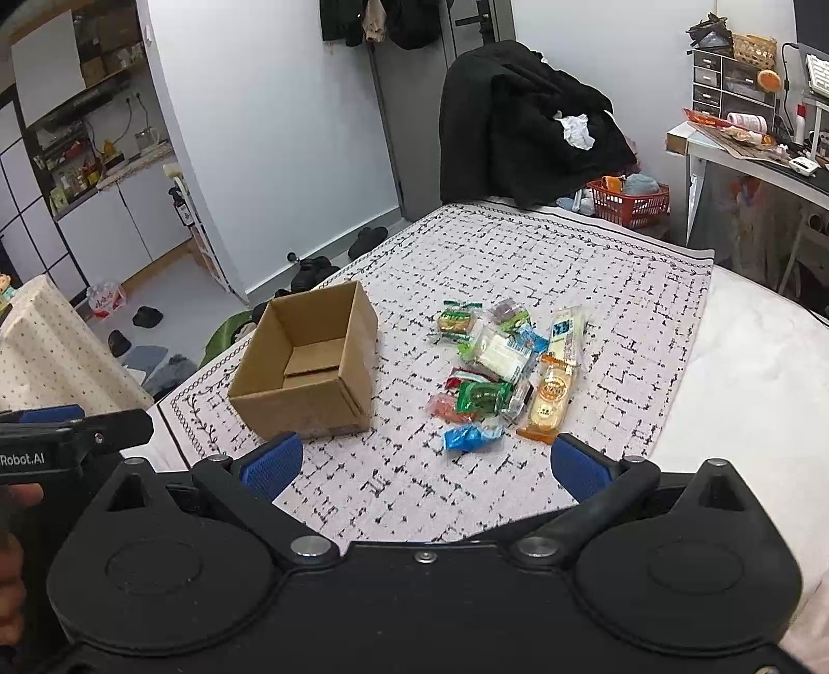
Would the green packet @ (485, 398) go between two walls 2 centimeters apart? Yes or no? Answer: no
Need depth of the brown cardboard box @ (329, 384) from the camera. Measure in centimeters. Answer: 39.2 centimeters
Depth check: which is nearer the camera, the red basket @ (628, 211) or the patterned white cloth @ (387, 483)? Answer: the patterned white cloth
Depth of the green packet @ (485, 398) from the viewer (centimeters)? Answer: 41.8 centimeters
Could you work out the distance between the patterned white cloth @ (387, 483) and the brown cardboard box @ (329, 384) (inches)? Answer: 4.8 inches
